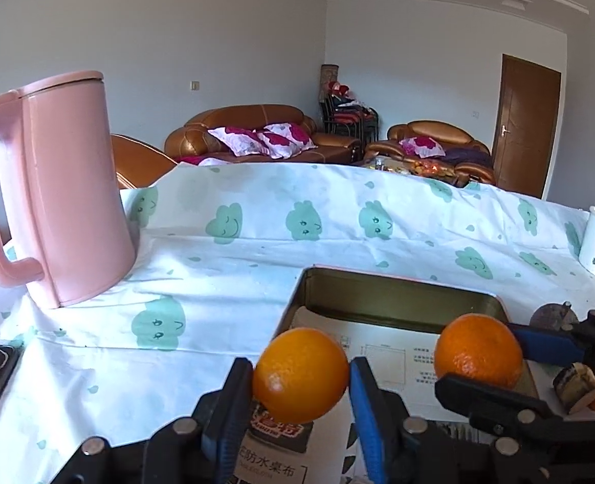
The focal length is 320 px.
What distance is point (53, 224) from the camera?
0.715 ft

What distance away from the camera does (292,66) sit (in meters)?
3.685

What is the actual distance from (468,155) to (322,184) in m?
3.513

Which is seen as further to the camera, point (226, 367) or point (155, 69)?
point (155, 69)

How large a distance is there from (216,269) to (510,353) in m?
0.243

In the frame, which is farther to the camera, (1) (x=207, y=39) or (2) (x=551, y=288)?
(1) (x=207, y=39)

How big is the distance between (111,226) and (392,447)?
30.7 cm

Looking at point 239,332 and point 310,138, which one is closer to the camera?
point 239,332

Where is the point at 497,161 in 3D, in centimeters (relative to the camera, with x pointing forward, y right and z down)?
(359.3, 271.6, -121.6)

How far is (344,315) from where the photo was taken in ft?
0.786

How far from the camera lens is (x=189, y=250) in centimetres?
31.5

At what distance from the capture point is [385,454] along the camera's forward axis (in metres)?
0.062

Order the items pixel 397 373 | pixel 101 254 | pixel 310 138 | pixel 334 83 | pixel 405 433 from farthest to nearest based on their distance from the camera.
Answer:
pixel 334 83
pixel 310 138
pixel 101 254
pixel 397 373
pixel 405 433

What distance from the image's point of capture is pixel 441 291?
20.8cm

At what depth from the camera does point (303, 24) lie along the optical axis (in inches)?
142.36

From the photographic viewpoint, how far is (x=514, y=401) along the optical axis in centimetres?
8.4

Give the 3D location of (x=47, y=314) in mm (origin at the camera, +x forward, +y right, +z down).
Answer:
(224, -240, 59)

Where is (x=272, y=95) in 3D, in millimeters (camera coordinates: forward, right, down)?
(3511, -302, -1799)

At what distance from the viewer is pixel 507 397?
0.287 ft

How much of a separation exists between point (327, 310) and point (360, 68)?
15.641ft

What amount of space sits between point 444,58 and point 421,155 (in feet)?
5.679

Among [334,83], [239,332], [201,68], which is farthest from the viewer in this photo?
[334,83]

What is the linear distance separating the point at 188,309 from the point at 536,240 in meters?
0.512
